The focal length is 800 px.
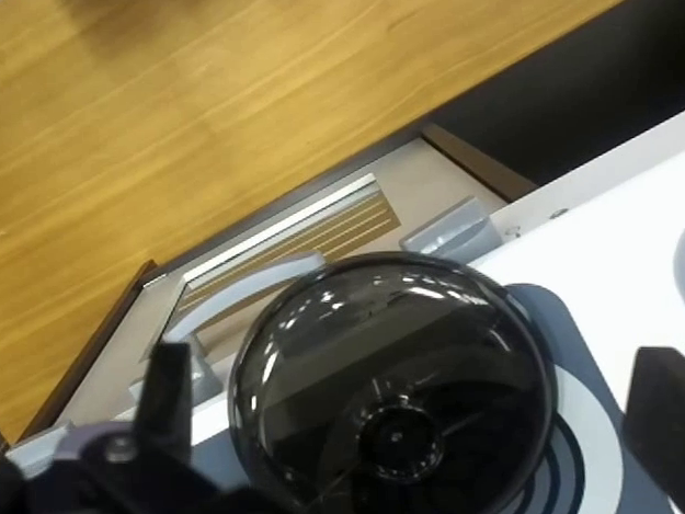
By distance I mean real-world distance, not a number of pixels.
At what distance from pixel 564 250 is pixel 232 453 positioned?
0.484ft

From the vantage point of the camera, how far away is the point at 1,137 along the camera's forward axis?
0.786 metres

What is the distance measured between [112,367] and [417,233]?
10.37 inches

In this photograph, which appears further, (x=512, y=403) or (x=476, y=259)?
(x=476, y=259)

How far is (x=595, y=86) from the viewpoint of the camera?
71.9 cm

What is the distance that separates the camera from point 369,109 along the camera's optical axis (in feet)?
2.609

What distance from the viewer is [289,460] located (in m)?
0.308

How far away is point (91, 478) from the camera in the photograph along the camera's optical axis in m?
0.107

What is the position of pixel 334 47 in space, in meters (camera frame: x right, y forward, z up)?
(-0.009, 0.779, 0.201)

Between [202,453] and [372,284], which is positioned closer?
[372,284]

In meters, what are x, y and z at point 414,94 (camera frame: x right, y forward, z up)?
(0.069, 0.794, 0.157)

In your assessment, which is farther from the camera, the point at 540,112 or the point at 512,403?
the point at 540,112

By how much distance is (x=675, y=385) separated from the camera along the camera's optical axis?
0.487ft

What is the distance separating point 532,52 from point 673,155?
439mm

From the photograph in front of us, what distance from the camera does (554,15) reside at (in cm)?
78.0

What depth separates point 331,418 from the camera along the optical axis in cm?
30.7

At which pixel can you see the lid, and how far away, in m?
(396, 369), 0.302 m

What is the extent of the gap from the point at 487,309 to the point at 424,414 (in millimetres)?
49
